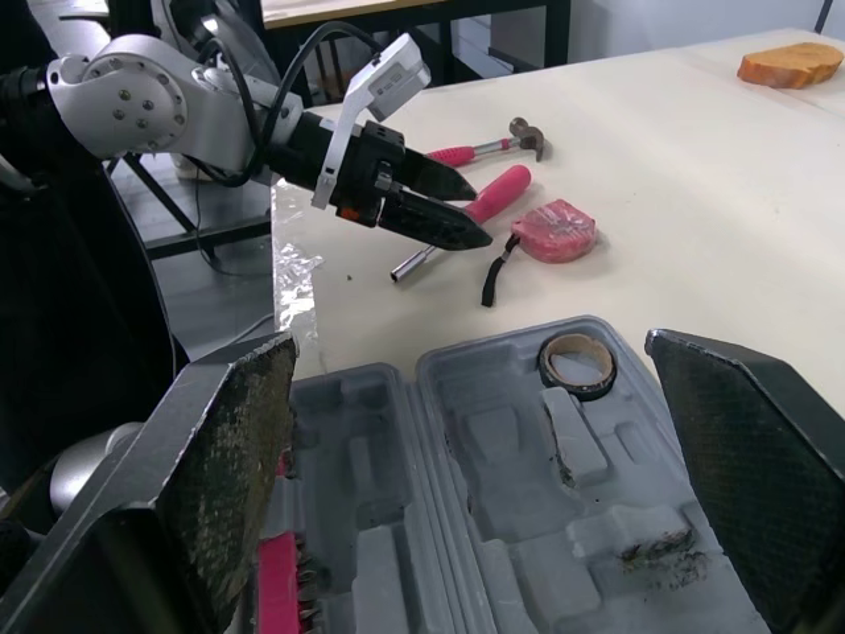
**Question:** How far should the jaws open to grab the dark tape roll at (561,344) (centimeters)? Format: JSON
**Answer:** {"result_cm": 4.4}

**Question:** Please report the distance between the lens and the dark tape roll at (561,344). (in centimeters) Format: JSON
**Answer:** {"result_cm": 30.6}

